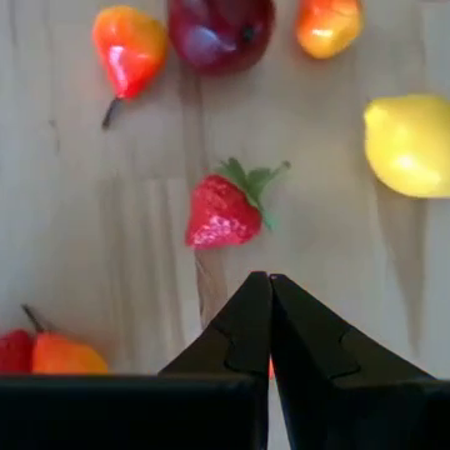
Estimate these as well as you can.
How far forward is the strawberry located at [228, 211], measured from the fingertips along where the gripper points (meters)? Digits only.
0.054

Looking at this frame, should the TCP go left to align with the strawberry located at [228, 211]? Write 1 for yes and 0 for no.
1

